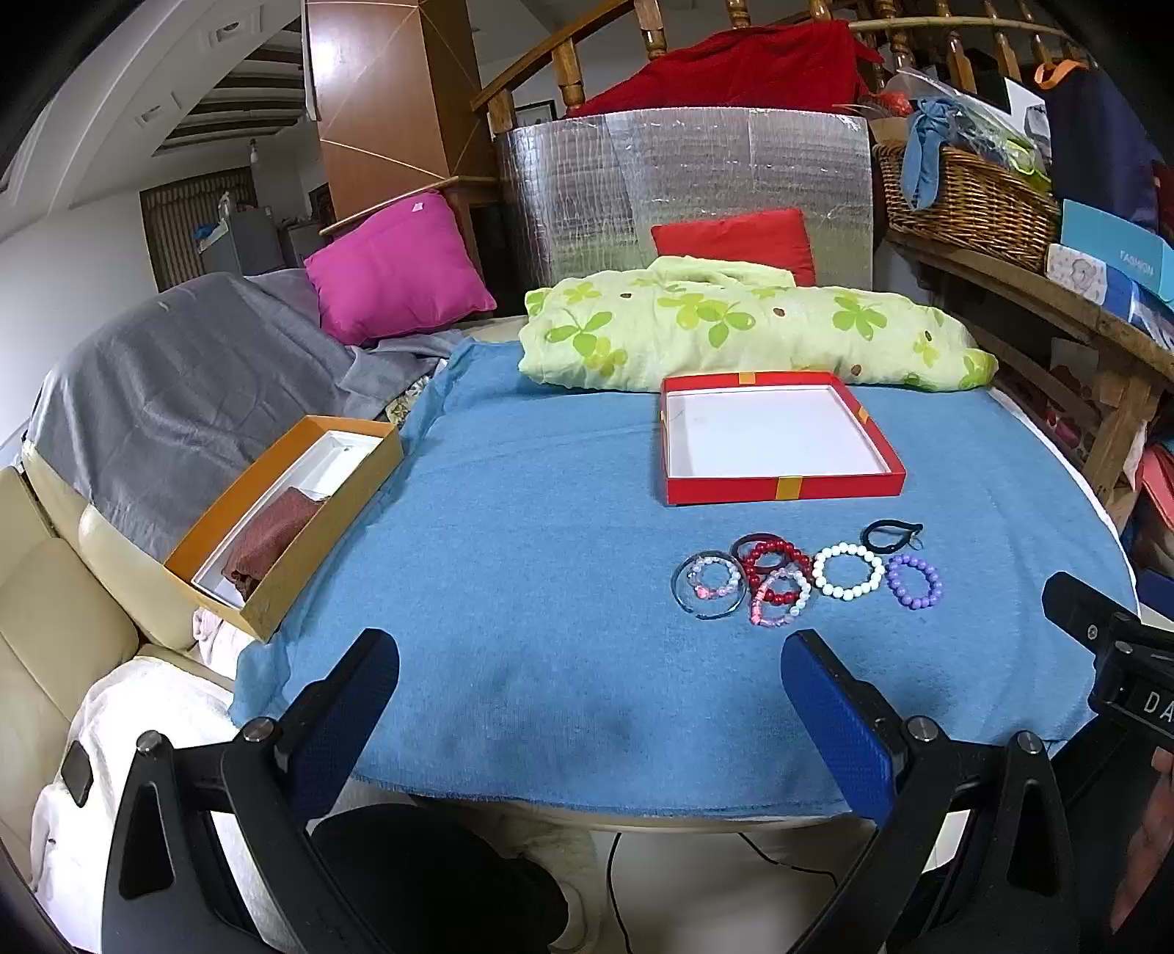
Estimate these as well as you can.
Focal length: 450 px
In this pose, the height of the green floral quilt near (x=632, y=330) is 11.2cm.
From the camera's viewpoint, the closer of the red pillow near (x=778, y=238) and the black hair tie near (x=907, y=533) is the black hair tie.
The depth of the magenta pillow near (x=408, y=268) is 82.3cm.
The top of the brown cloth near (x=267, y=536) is 7.2cm above the bed.
